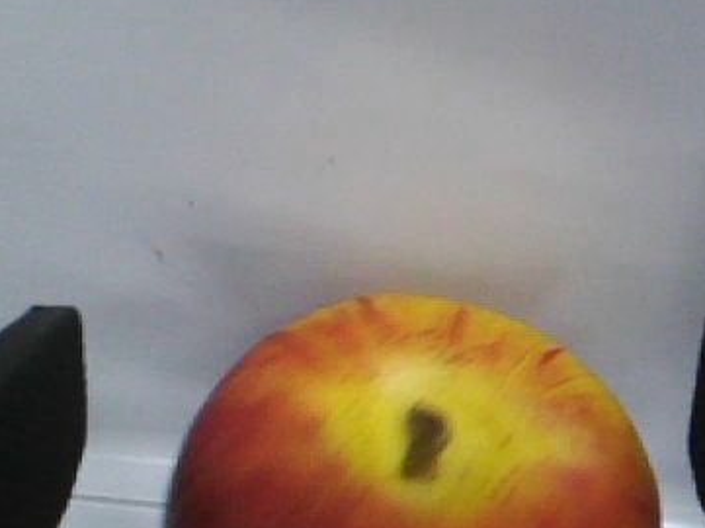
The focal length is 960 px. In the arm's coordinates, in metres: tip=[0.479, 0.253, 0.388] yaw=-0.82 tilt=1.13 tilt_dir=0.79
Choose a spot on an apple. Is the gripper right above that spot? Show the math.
Apple: at (411, 484)
Going straight down, the gripper lands at: (404, 431)
Offset right in the picture ~ 0.000 m
Offset up in the picture ~ -0.008 m
Picture right, in the arm's axes = (cos(yaw), sin(yaw)) = (cos(-0.82), sin(-0.82)) = (0.682, -0.731)
Picture up, in the arm's axes = (-sin(yaw), cos(yaw)) = (0.731, 0.682)
Move = offset right * picture right + offset up * picture up = 0.000 * (0.682, -0.731) + (-0.008) * (0.731, 0.682) = (-0.006, -0.005) m
New position = tip + move = (0.479, 0.253) + (-0.006, -0.005) = (0.473, 0.248) m
Distance to move = sqrt((-0.006)**2 + (-0.005)**2) = 0.008 m
Lined up (within 0.02 m)? 0.008 < 0.02, so yes
